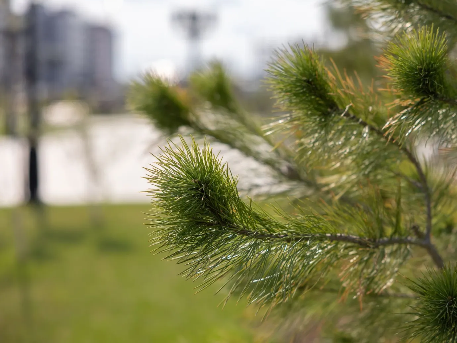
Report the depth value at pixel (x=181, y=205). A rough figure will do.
81 cm.
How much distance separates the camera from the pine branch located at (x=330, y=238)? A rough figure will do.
91 cm.
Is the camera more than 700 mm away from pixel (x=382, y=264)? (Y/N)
Y.
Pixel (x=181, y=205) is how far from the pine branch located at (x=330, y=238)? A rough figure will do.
19 cm.
